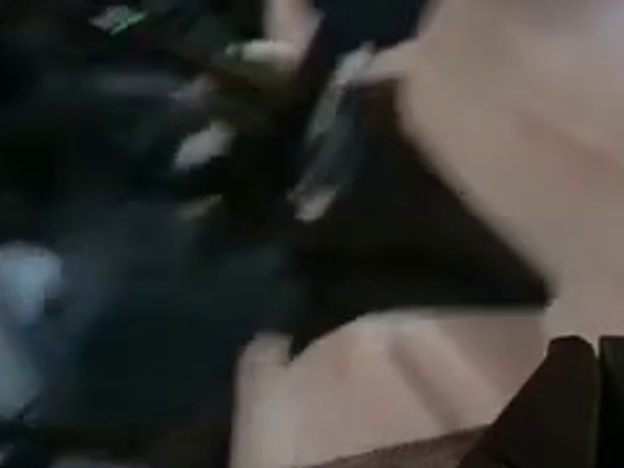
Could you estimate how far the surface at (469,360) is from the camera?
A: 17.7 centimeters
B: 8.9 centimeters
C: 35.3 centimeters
C: 35.3 centimeters
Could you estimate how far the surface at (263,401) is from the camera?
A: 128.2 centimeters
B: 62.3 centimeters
B: 62.3 centimeters
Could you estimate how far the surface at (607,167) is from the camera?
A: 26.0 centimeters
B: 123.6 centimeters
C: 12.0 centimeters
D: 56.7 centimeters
A: 26.0 centimeters
